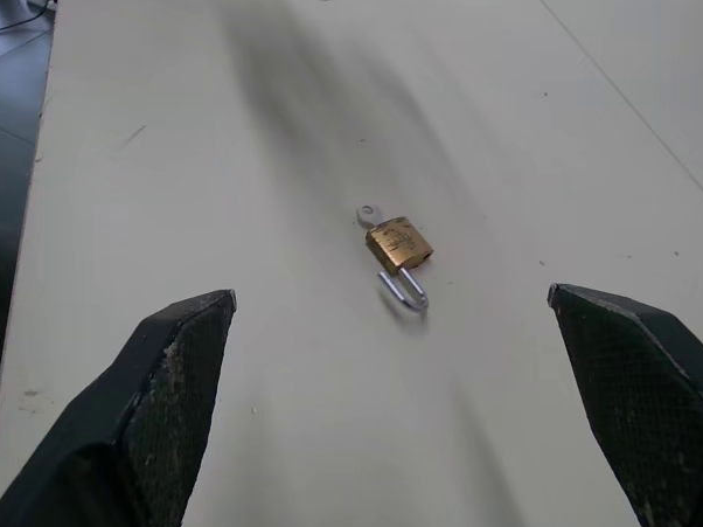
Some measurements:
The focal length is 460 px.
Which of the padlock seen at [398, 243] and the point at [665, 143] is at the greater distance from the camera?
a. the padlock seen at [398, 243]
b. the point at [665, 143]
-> b
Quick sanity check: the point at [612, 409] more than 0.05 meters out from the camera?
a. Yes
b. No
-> a
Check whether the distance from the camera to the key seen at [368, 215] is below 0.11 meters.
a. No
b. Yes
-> a
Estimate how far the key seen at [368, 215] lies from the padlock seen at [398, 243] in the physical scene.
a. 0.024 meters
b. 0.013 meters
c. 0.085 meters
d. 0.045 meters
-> a
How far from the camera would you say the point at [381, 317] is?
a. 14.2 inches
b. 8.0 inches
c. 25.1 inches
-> b
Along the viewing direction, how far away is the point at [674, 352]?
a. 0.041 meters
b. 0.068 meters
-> b
